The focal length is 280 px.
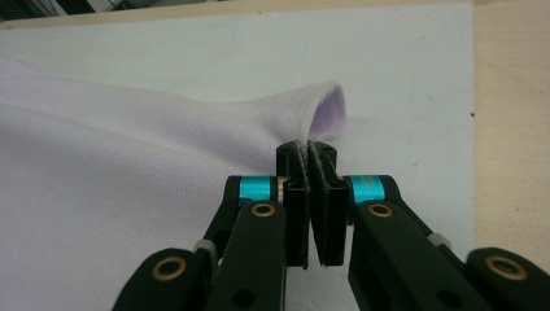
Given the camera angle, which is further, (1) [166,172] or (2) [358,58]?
(2) [358,58]

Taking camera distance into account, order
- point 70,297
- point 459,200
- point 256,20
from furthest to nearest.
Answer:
point 256,20, point 70,297, point 459,200

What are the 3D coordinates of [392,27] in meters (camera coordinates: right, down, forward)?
(0.098, -0.106, 0.232)

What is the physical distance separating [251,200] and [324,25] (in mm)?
228

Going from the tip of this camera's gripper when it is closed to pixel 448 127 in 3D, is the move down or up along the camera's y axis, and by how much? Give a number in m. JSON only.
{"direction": "up", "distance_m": 0.023}

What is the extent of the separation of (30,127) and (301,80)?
239 mm

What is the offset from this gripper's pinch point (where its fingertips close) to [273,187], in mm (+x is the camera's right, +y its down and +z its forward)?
(-9, 3, -27)

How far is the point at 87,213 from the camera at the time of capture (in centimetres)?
19.4

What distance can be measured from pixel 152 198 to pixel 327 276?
0.116m

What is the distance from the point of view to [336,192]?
7.9cm

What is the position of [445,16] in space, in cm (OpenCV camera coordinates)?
(13.8, -11.2, 22.6)

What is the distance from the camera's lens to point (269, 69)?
0.241 m

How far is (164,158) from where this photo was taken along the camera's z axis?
0.181 m

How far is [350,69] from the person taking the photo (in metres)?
0.216

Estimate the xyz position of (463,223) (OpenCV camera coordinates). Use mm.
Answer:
(91, 33, 134)

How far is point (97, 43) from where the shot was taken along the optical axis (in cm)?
37.0

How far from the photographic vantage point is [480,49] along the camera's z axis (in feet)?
0.723

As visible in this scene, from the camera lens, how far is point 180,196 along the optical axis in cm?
17.1

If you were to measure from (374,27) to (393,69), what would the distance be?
0.187ft

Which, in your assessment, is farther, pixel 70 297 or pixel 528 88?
pixel 528 88

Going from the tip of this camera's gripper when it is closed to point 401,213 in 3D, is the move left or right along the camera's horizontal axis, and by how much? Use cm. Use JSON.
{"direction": "right", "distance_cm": 2.2}

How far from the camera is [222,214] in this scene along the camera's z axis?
0.250 ft

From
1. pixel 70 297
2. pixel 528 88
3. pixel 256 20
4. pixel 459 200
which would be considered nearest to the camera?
pixel 459 200

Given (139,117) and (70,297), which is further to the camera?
(139,117)

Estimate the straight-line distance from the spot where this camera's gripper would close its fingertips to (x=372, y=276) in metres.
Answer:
0.051

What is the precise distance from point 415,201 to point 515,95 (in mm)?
120

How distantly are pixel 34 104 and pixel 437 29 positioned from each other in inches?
14.23
